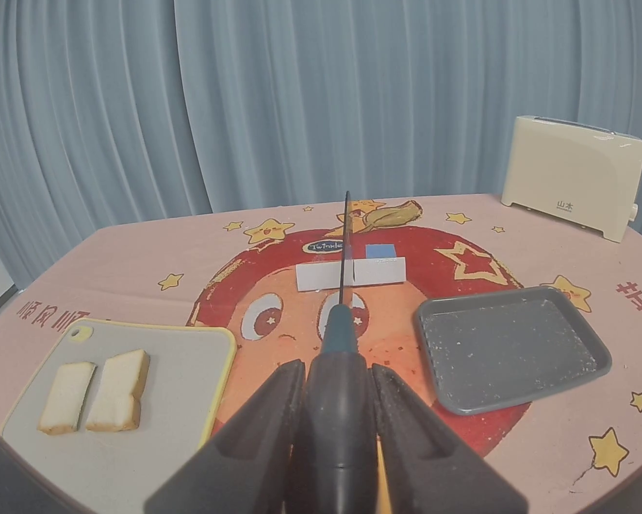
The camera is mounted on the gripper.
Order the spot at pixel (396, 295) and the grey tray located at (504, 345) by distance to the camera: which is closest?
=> grey tray located at (504, 345)
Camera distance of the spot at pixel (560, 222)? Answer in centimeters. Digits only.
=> 30.6
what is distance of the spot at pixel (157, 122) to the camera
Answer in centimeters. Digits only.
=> 84.1
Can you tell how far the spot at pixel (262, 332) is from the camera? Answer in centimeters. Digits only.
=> 23.0
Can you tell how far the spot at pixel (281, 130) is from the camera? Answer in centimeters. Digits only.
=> 87.8
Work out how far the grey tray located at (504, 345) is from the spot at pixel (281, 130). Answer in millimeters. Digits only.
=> 945
